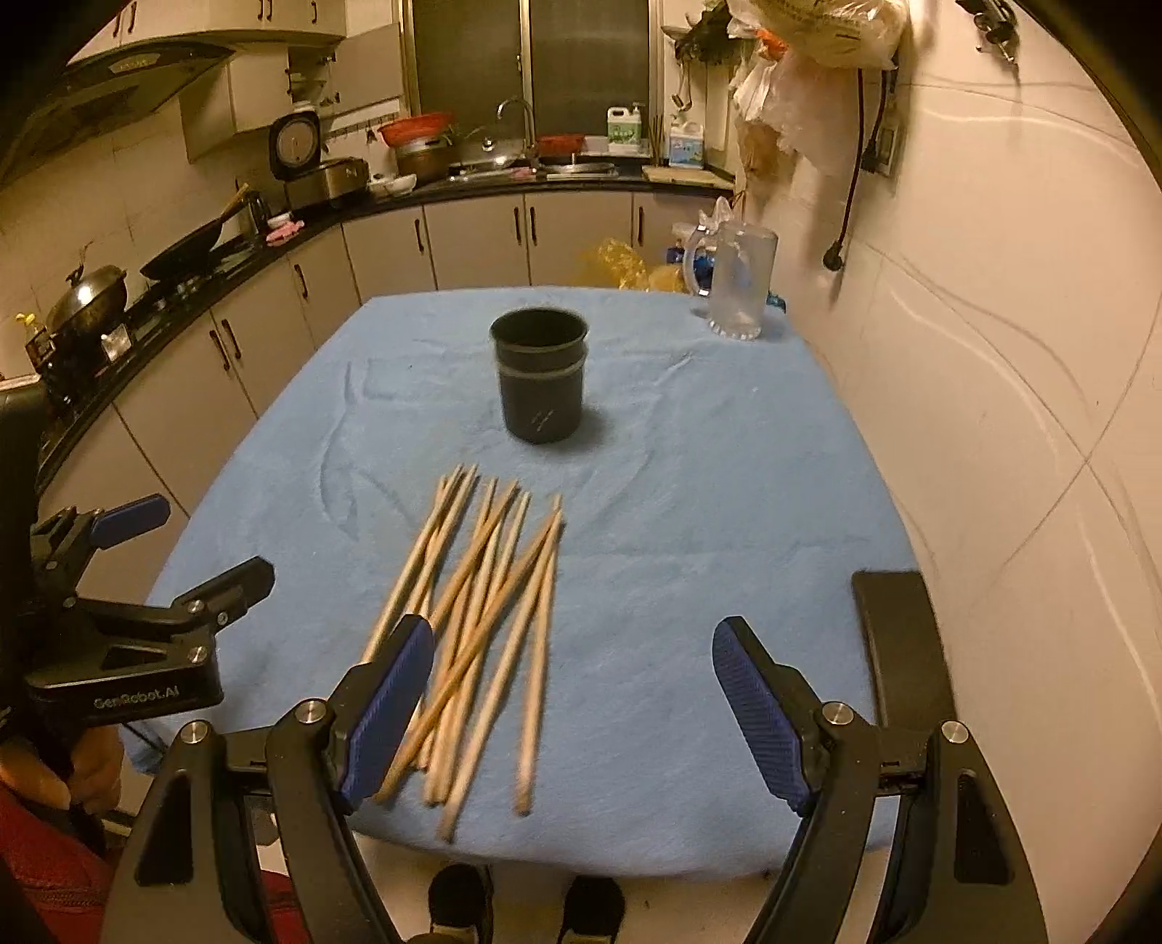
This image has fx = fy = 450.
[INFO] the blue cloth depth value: 40.8 centimeters
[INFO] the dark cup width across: 8.3 centimeters
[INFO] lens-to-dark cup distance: 42.7 centimeters
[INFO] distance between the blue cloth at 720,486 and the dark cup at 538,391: 19.8 centimeters
